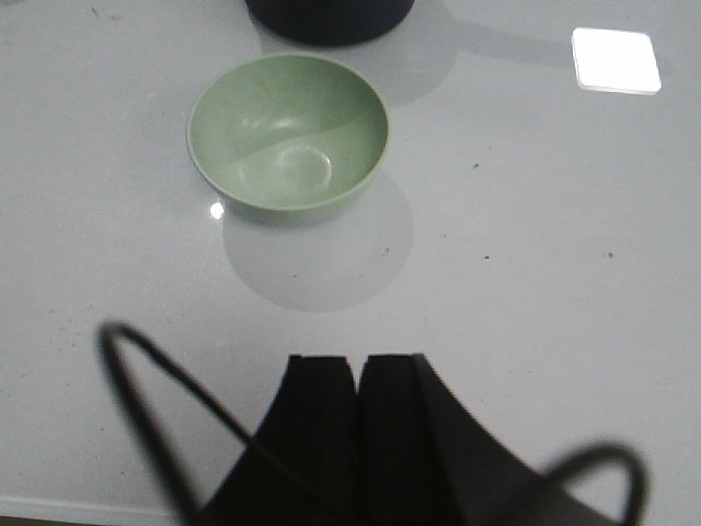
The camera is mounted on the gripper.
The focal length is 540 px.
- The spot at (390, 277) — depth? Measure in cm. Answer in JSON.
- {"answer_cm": 37.4}
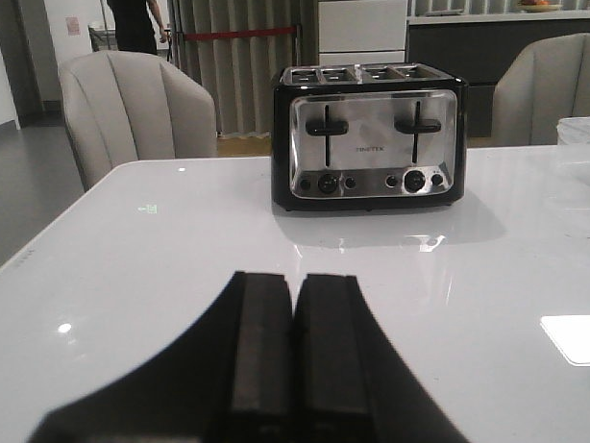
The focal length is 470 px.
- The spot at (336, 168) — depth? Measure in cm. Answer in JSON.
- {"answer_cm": 62.9}
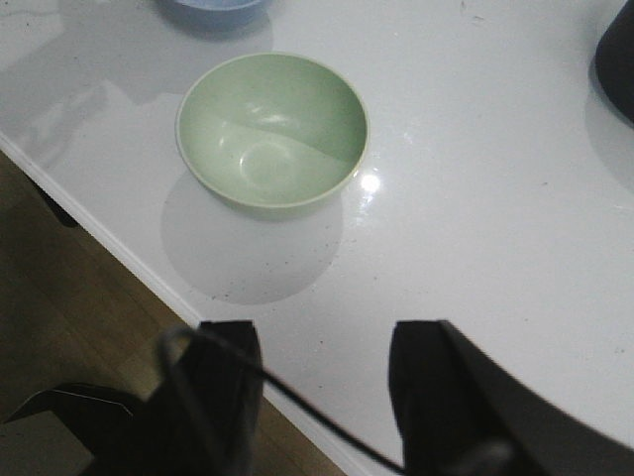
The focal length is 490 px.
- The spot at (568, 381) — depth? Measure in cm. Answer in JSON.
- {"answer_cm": 33.5}
